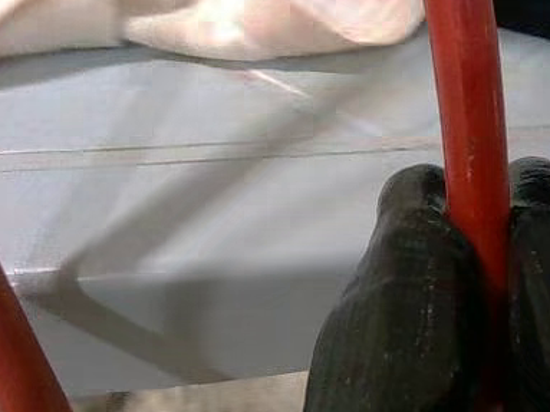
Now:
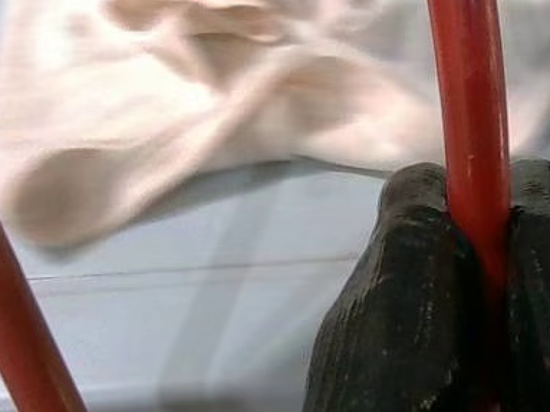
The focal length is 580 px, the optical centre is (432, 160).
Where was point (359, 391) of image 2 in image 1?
on the gripper
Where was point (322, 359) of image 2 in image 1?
on the gripper
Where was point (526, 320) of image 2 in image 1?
on the gripper
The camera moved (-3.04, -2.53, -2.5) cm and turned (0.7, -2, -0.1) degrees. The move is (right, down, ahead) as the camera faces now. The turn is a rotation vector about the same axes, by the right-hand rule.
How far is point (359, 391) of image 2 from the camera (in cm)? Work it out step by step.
Same point in image 1: it moves with the camera, so can't triangulate
Estimated depth ≈ 5.6 cm
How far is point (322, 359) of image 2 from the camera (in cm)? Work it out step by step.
Same point in image 1: it moves with the camera, so can't triangulate
Estimated depth ≈ 6.2 cm
